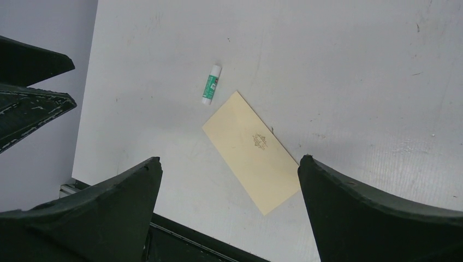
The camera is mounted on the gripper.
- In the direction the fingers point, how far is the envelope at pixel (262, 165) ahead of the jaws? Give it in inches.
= 5.9
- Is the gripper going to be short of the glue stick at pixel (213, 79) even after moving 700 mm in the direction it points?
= No
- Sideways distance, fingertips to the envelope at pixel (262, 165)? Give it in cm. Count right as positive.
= 5.8
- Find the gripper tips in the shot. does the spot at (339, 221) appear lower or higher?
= Lower
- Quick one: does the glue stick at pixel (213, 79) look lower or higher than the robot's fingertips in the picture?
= Higher
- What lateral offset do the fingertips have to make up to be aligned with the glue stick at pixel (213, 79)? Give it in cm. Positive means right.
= -3.7
